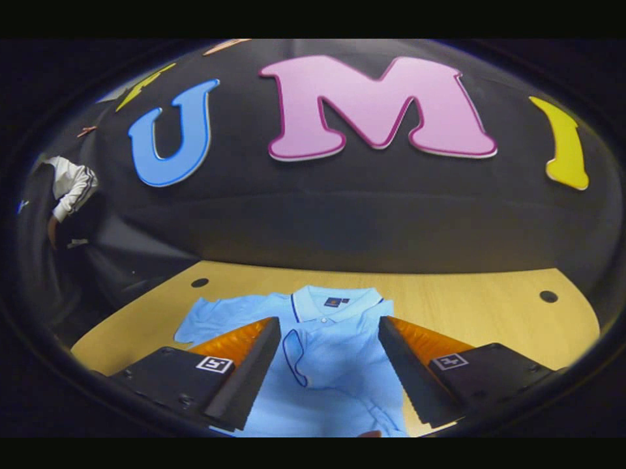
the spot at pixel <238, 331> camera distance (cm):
11.3
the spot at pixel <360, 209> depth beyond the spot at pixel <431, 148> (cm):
11.0
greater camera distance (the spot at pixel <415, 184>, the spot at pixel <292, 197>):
spot at pixel <292, 197>
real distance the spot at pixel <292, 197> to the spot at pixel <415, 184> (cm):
21.7
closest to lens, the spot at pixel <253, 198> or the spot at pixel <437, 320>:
spot at pixel <437, 320>
